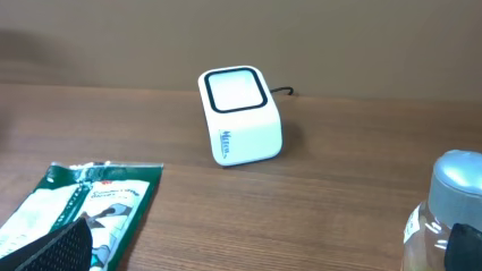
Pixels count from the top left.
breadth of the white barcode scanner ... 3.3 inches
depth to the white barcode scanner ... 17.6 inches
